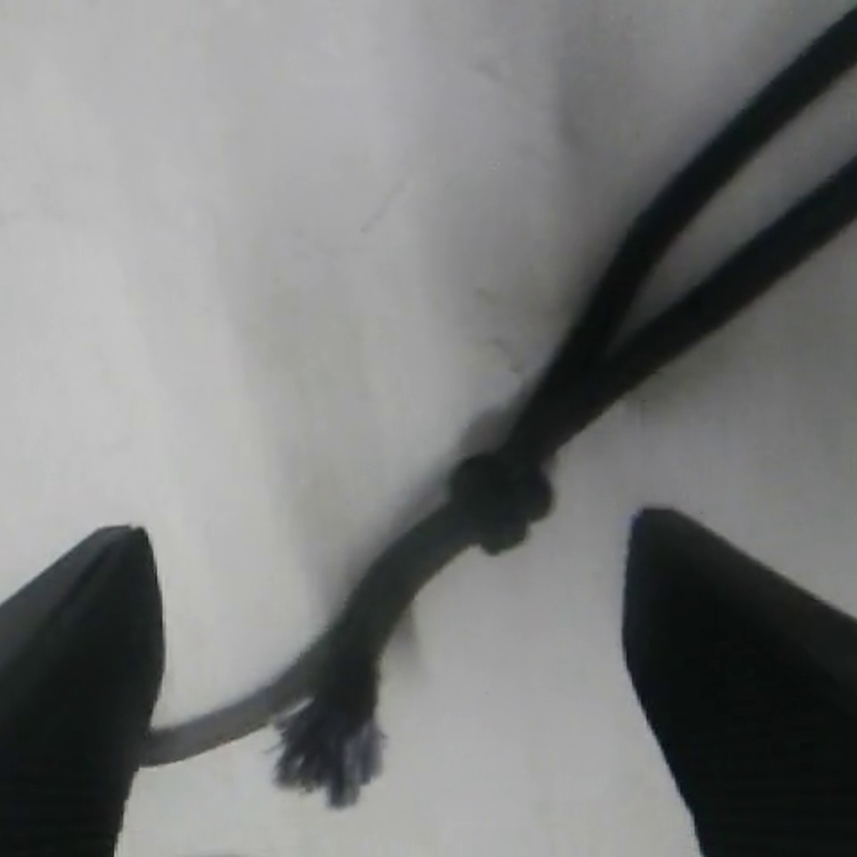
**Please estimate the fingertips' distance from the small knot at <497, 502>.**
5.2 cm

